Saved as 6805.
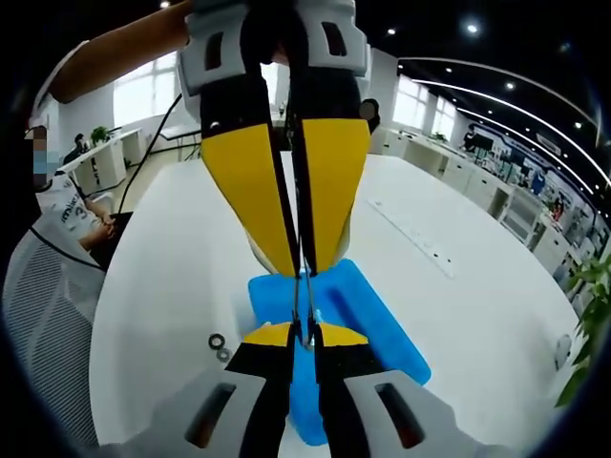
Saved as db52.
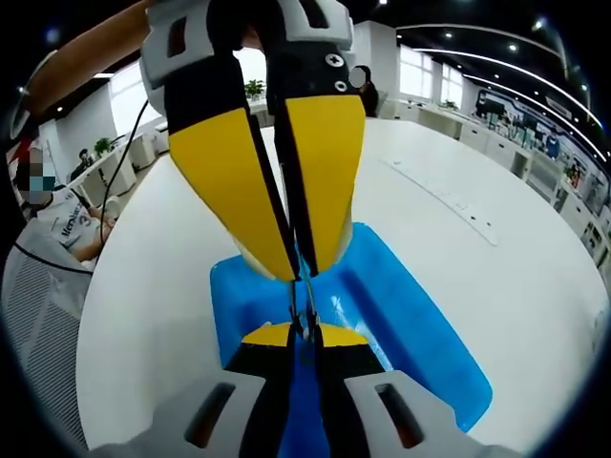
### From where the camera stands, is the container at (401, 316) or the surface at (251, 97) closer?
the container at (401, 316)

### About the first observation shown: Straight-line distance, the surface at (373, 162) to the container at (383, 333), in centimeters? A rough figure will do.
approx. 79 centimeters

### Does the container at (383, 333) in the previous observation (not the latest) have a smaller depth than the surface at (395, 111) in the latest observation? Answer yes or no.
yes

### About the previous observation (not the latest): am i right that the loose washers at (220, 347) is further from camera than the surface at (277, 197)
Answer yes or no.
yes

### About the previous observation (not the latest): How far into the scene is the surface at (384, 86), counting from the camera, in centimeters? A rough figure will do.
approx. 347 centimeters

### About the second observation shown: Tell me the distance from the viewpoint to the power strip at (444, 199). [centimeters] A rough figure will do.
approx. 27 centimeters

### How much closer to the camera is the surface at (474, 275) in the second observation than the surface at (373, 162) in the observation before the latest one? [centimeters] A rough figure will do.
65 centimeters

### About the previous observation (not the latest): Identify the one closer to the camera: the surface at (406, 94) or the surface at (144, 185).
the surface at (144, 185)

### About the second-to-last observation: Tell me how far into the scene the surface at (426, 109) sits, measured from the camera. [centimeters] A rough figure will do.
approx. 417 centimeters

